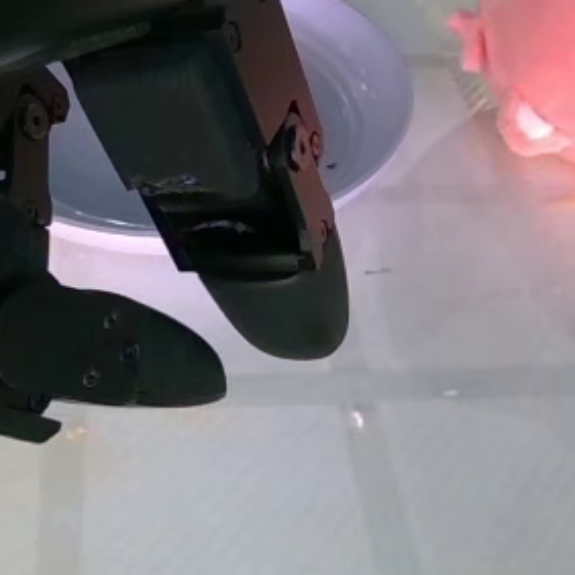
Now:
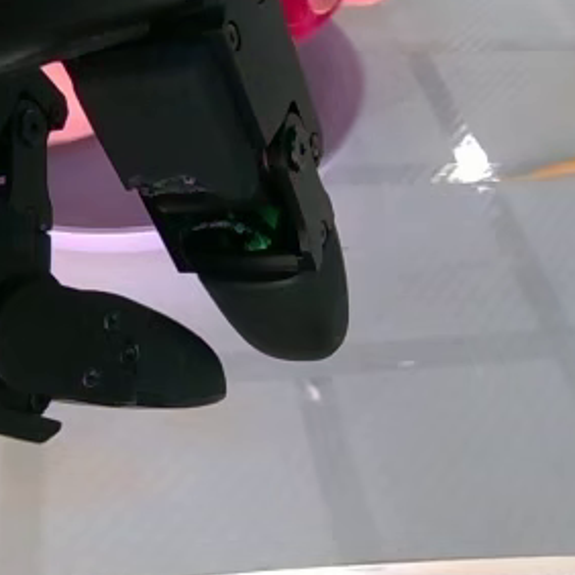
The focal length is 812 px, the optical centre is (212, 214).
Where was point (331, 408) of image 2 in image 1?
[376, 437]
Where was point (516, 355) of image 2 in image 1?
[560, 390]
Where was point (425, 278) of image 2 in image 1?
[468, 305]
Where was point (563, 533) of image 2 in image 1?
out of view
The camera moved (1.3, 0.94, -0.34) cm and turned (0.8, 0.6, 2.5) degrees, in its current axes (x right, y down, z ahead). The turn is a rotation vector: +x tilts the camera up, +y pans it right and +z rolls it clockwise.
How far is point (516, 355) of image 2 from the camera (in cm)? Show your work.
Match in image 1: (560, 390)
Lens distortion: small
With the camera's turn undone = (560, 390) rotated by (-0.8, -0.6, -2.5) degrees = (559, 386)
Parallax in x = 559 - 516 = 43 px
Pixels from centre = 559 - 212 = 347 px
Depth = (focal length * move right - pixels from centre * move ahead) / parallax = (812 * 1.3 - 347 * (-0.34)) / 43 = (1055.6 - (-117.98)) / 43 = 1173.58 / 43 = 27.3 cm
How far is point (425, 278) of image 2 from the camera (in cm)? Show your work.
Match in image 1: (468, 305)
Lens distortion: small
With the camera's turn undone = (468, 305) rotated by (-0.8, -0.6, -2.5) degrees = (463, 305)
Parallax in x = 463 - 425 = 38 px
Pixels from centre = 463 - 212 = 251 px
Depth = (focal length * move right - pixels from centre * move ahead) / parallax = (812 * 1.3 - 251 * (-0.34)) / 38 = (1055.6 - (-85.34)) / 38 = 1140.94 / 38 = 30.0 cm
